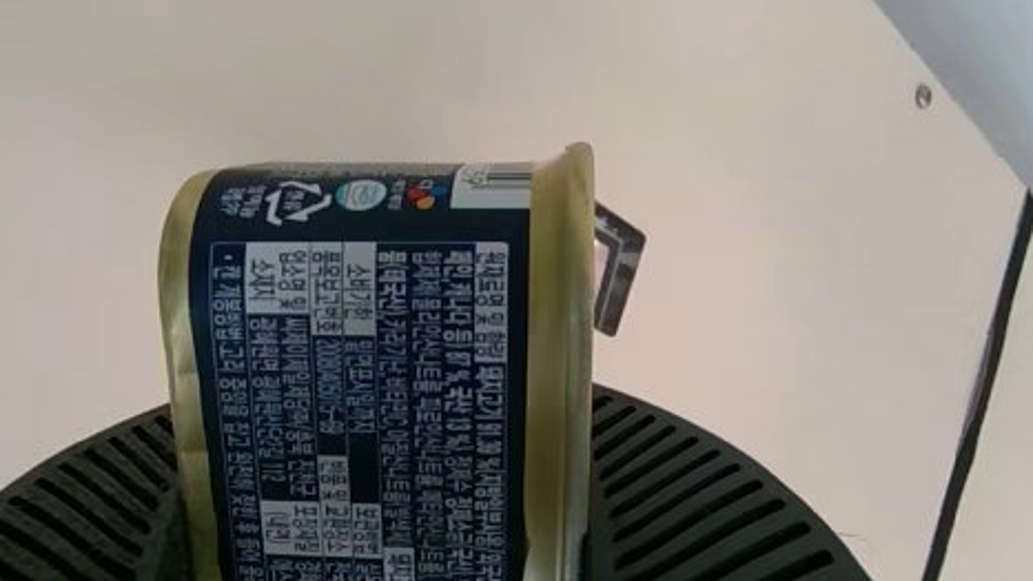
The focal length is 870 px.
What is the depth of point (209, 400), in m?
0.100
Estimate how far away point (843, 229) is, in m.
0.445
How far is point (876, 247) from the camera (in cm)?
46.5
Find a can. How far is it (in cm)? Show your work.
Position in the image: (377, 327)
Opposite edges: (182, 496), (586, 496)
Size in pixels = 586 − 182 = 404 px
Real size ≈ 4.8 cm
Depth = focal length × real size ÷ size in pixels = 870 × 4.8 ÷ 404 = 10.3 cm
